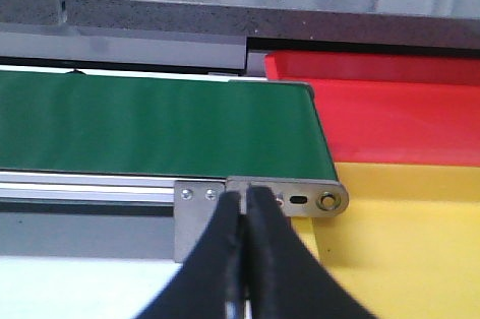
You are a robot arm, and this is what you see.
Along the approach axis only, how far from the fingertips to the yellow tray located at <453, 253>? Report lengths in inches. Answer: 8
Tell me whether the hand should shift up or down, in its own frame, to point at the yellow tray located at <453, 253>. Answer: down
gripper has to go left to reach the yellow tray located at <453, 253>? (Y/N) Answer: N
